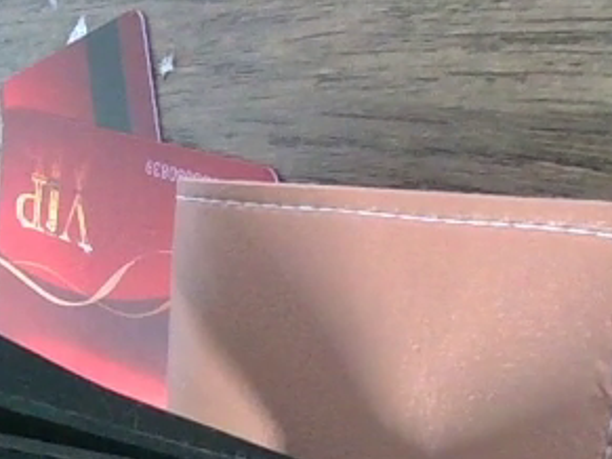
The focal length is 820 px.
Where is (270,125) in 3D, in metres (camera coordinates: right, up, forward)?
(-0.006, 0.017, 0.137)

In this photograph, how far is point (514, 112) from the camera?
0.354 ft

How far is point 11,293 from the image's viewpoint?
195 millimetres

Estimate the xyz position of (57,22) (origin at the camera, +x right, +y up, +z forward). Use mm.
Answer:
(-52, 43, 178)

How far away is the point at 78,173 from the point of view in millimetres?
174

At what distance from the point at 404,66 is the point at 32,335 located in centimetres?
11.5

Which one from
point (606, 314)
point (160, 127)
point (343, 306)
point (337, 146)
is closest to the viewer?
point (606, 314)

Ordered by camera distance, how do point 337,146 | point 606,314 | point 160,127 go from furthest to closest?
point 160,127, point 337,146, point 606,314

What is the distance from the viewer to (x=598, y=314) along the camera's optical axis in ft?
0.28

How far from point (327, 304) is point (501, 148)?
31 mm

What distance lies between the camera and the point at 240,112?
0.466 ft

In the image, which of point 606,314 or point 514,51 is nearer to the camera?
point 606,314

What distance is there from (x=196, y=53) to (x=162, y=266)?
0.129ft

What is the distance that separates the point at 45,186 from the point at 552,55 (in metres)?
0.12

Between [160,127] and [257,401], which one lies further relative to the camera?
[160,127]

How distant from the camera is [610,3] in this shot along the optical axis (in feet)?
0.33

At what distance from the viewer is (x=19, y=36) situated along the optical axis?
18.8 cm

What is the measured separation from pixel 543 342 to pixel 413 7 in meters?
0.05

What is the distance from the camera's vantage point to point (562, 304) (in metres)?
0.09

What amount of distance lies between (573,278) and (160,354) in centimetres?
9.4

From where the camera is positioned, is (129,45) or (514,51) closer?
(514,51)

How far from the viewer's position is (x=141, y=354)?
0.16m

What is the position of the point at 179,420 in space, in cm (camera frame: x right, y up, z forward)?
(-1.5, -2.3, 9.8)
